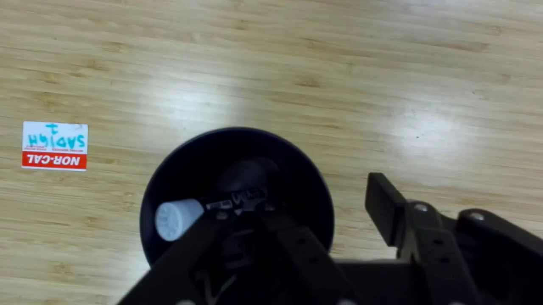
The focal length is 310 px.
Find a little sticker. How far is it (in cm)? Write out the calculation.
Location: (55, 141)
Edges: (22, 144), (87, 147)
Span in pixels = √((87 - 22)² + (147 - 144)²) = 65 px
Physical span ≈ 5.1 cm
Depth = focal length × physical span / span in pixels = 310 × 5.1 / 65 = 24.3 cm
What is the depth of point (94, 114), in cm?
25.0
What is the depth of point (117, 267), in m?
0.255
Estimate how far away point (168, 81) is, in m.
0.252
